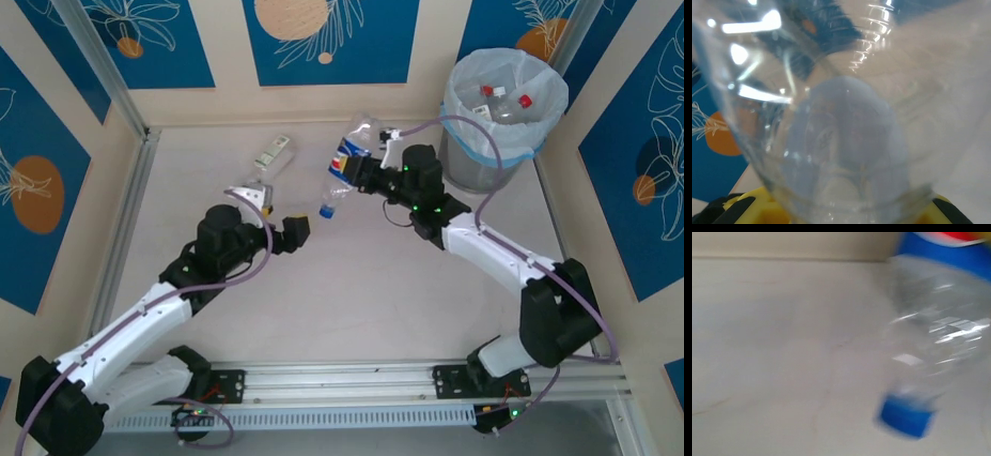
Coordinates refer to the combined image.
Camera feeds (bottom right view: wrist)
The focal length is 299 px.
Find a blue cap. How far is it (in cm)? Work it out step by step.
Pixel: (905, 416)
Edges: (882, 406), (929, 427)
Size in the image = √((929 - 882)² + (427 - 406)²) = 51 px
Real size ≈ 2.8 cm
Distance = focal length × real size / size in the image = 299 × 2.8 / 51 = 16.4 cm
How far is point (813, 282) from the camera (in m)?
0.56
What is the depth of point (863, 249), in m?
0.70
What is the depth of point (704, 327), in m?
0.40
